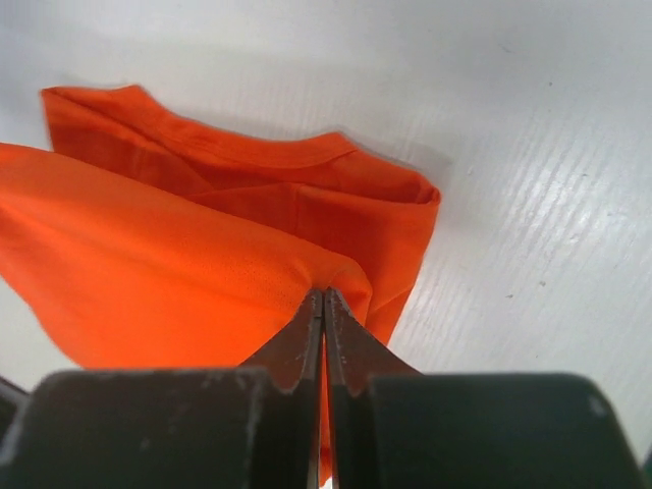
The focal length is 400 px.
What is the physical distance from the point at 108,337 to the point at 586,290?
0.264 meters

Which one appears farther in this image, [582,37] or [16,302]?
[16,302]

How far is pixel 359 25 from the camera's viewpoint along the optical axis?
19.4 cm

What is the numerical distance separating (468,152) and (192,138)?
156 millimetres

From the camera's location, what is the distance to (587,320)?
0.645 feet

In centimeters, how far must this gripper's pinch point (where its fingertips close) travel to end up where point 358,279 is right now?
3.2

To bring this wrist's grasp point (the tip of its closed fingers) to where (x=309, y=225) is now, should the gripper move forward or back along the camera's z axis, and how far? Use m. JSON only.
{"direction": "forward", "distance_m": 0.071}

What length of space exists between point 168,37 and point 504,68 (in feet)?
0.605

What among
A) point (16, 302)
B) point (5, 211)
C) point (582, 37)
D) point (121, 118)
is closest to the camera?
point (582, 37)

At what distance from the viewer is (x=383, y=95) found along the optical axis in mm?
199

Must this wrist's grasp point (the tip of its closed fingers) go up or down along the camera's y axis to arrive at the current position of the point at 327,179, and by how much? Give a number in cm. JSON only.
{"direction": "up", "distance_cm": 5.5}

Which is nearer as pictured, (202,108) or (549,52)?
(549,52)

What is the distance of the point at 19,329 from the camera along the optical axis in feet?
1.161

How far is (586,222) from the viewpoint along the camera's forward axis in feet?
0.607

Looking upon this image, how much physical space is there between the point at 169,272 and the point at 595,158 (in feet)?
0.657

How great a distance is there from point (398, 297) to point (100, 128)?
0.213 m

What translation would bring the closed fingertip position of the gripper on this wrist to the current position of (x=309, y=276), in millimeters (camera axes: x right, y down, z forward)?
(-6, -7, 12)

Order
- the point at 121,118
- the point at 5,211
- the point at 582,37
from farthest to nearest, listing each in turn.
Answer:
the point at 121,118 > the point at 5,211 > the point at 582,37

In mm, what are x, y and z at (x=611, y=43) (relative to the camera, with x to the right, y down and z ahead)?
(119, -86, 164)

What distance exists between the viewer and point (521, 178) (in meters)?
0.189

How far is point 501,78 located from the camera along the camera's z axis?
0.180m

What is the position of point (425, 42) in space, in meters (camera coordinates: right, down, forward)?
(0.046, -0.098, 0.186)

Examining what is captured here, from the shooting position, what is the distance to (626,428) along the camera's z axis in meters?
0.205

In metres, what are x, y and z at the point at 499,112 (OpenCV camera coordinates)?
(0.080, -0.064, 0.184)

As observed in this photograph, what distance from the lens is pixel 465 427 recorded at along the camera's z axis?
0.102 feet

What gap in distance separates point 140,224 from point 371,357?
14.0 centimetres
